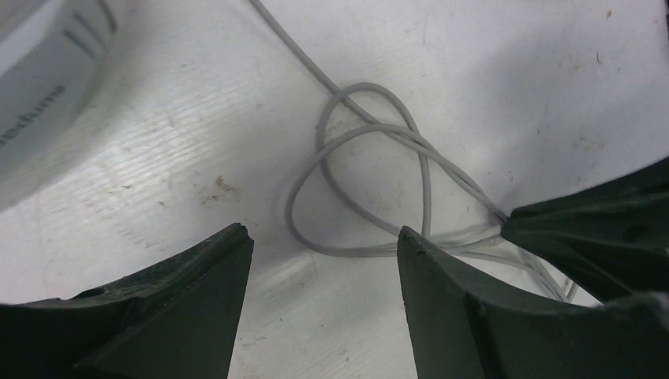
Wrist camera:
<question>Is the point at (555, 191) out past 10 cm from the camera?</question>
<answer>Yes</answer>
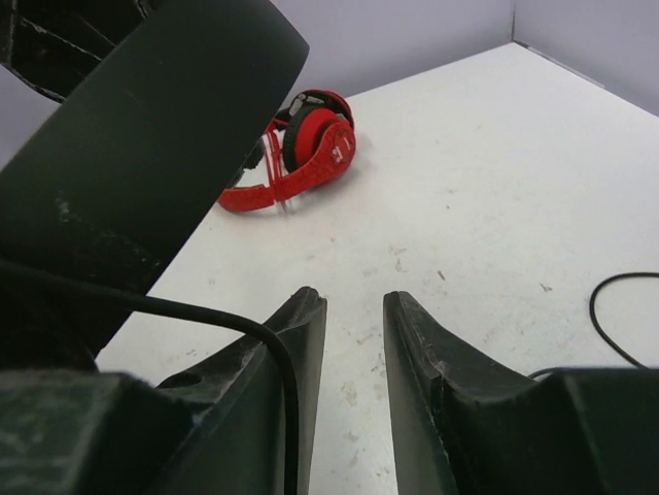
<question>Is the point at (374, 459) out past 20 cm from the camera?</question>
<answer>Yes</answer>
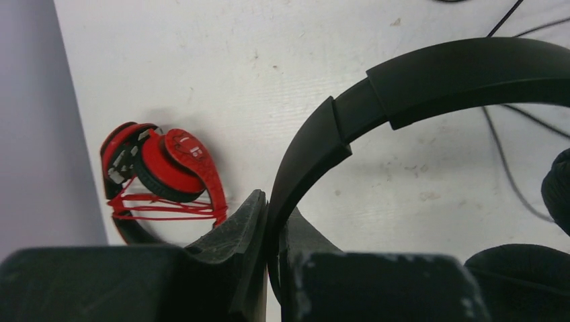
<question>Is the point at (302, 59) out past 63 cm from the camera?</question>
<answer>No</answer>
